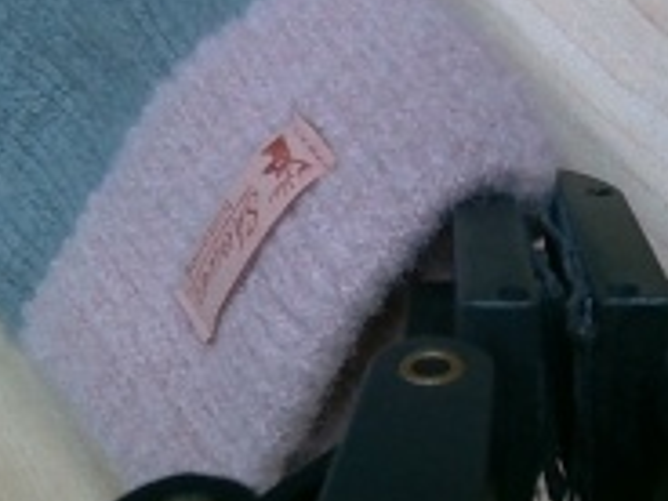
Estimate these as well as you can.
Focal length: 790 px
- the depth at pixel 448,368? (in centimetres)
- About 7.1 centimetres from the camera.
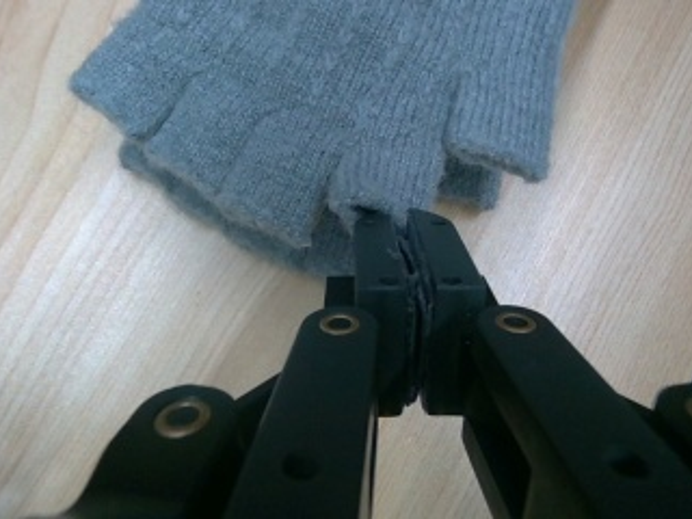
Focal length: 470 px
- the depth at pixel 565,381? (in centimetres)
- About 6.2 centimetres from the camera.
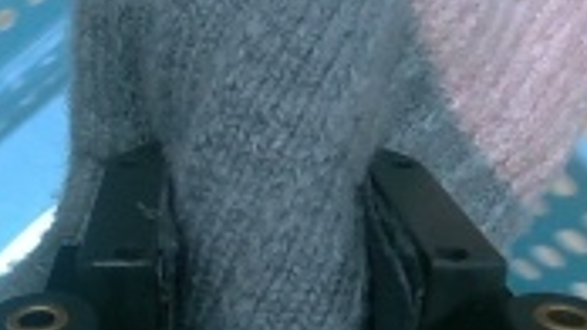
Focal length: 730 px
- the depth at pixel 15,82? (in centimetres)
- About 26.6 centimetres from the camera.
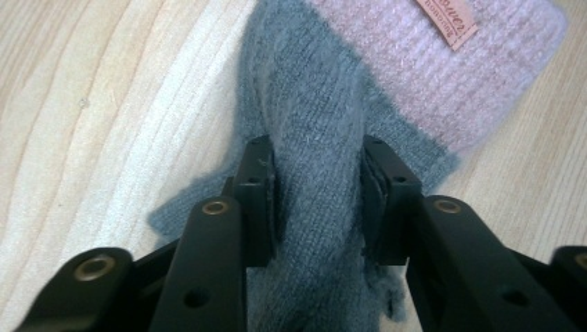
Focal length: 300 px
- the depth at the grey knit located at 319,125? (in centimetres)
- About 9.0 centimetres from the camera.
